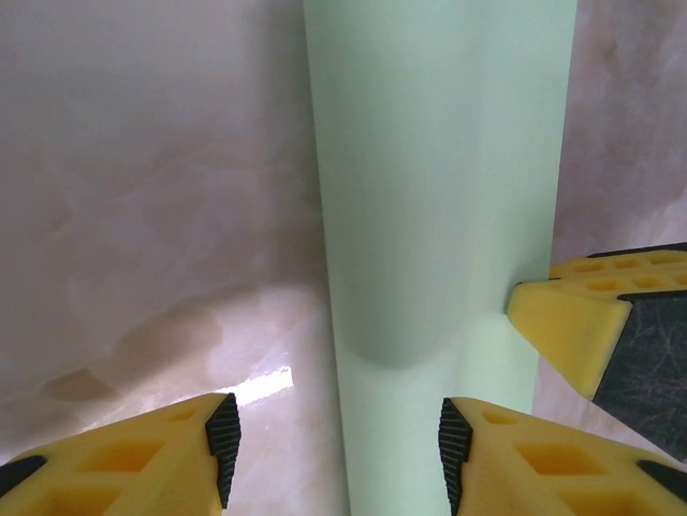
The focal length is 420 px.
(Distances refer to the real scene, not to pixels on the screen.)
The distance from pixel (428, 68) to pixel (625, 332) is 9.4 cm.
In camera coordinates, pixel (459, 474) has a depth of 8.1 cm.
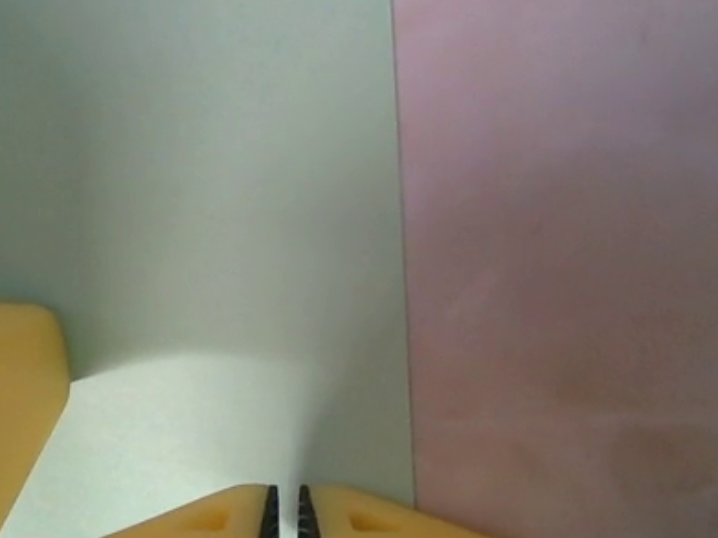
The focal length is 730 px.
The distance from pixel (461, 434) to pixel (399, 33) is 4.2 cm.
In camera coordinates, pixel (399, 33) has a depth of 7.3 cm.
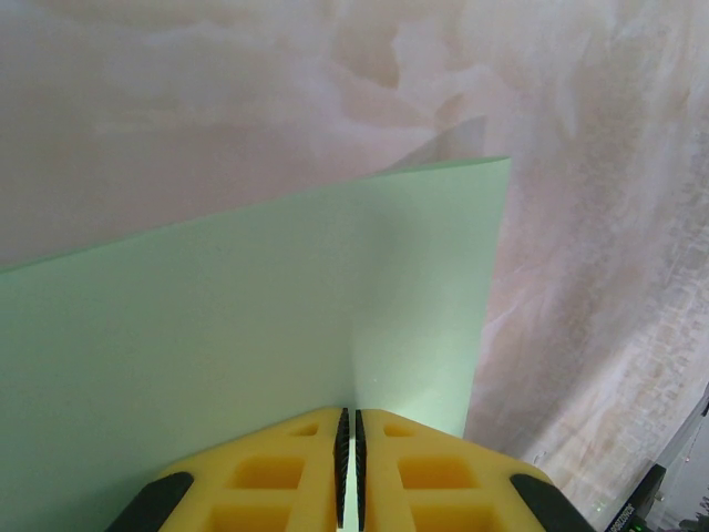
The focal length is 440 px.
The distance from pixel (290, 234) to pixel (635, 192) is 15.0 cm.
In camera coordinates, pixel (595, 392) has a depth of 21.4 cm.
